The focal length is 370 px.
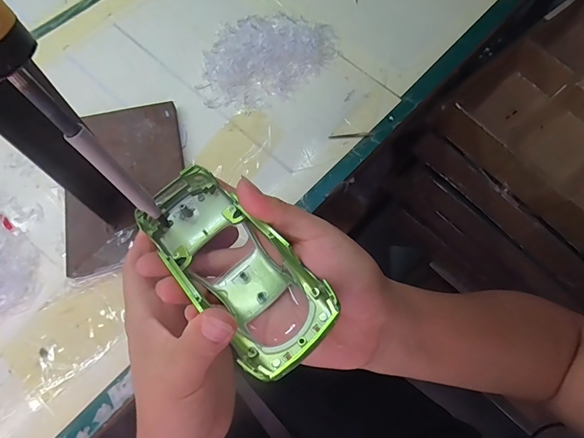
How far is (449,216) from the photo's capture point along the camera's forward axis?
521mm

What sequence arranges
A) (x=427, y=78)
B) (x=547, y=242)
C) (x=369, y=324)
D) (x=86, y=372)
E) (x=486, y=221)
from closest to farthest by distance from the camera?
(x=369, y=324)
(x=86, y=372)
(x=427, y=78)
(x=547, y=242)
(x=486, y=221)

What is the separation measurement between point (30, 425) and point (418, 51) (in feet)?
1.518

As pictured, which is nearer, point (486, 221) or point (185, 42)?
point (185, 42)

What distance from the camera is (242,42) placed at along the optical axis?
380 millimetres

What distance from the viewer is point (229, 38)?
38.7cm

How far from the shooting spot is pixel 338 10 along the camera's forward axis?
406 mm

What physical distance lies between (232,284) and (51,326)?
17.2cm

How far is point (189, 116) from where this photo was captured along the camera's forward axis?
357 millimetres

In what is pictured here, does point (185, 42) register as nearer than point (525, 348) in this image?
No

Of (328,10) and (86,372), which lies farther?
(328,10)

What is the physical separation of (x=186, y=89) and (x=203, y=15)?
0.328 ft

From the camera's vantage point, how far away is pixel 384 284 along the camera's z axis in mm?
200

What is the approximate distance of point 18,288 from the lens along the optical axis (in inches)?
11.50

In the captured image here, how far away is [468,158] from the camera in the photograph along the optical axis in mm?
448

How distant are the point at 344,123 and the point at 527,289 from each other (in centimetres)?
34.4

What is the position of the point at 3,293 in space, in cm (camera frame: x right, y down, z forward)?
(-22.1, 5.7, 28.7)

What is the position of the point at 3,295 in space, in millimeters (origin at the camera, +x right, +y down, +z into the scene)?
(-221, 59, 287)

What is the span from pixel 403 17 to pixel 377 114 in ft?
0.399

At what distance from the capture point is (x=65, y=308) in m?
0.293

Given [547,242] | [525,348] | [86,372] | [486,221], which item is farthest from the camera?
[486,221]

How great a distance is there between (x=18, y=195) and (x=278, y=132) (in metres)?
0.234

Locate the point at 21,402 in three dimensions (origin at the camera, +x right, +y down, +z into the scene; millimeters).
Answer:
(-193, 131, 267)
